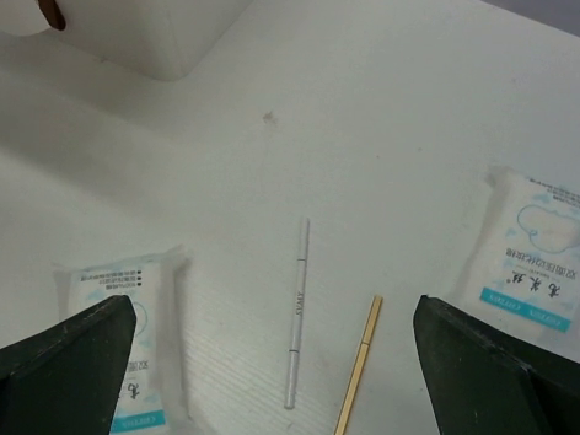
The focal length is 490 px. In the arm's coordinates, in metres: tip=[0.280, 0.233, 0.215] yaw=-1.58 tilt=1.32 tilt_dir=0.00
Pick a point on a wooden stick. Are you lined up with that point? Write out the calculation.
Wooden stick: pixel (349, 401)
Spot straight below the gripper: (285, 405)
Gap right in the image ≈ 0.046 m
Gap up in the image ≈ 0.002 m
Image right, in the arm's axes = (cos(yaw), sin(yaw)) = (cos(-1.58), sin(-1.58)) = (-0.009, -1.000)
Image up, in the arm's axes = (-sin(yaw), cos(yaw)) = (1.000, -0.009)
Move = gap right · image right + gap up · image up = 0.046 · (-0.009, -1.000) + 0.002 · (1.000, -0.009) = (0.002, -0.046) m
Goal = tip + move = (0.280, 0.233) + (0.002, -0.046) = (0.282, 0.187) m
Distance to move = √(0.002² + (-0.046)²) = 0.046 m
Lined up (within 0.02 m)? 0.046 ≥ 0.02, so no
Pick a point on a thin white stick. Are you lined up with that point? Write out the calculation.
Thin white stick: pixel (299, 315)
Spot straight below the gripper: (285, 405)
Gap right in the image ≈ 0.011 m
Gap up in the image ≈ 0.066 m
Image right, in the arm's axes = (cos(yaw), sin(yaw)) = (cos(-1.58), sin(-1.58)) = (-0.009, -1.000)
Image up, in the arm's axes = (-sin(yaw), cos(yaw)) = (1.000, -0.009)
Move = gap right · image right + gap up · image up = 0.011 · (-0.009, -1.000) + 0.066 · (1.000, -0.009) = (0.066, -0.012) m
Goal = tip + move = (0.280, 0.233) + (0.066, -0.012) = (0.346, 0.221) m
Distance to move = √(0.066² + (-0.012)²) = 0.067 m
Lined up (within 0.02 m)? 0.067 ≥ 0.02, so no
